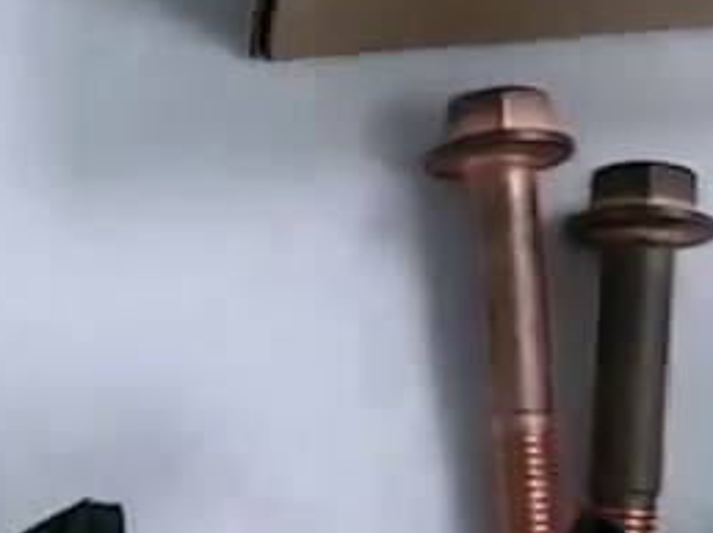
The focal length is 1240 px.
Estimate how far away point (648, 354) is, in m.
0.178
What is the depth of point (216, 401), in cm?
18.7
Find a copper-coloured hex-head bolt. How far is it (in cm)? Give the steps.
Location: (639, 214)
Opposite edges: (591, 485), (657, 163)
Apparent span = √((657 - 591)² + (485 - 163)²) = 329 px
Actual span ≈ 4.7 cm
Distance from the camera = focal length × actual span / apparent span = 1240 × 4.7 / 329 = 17.7 cm
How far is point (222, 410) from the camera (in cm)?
18.7
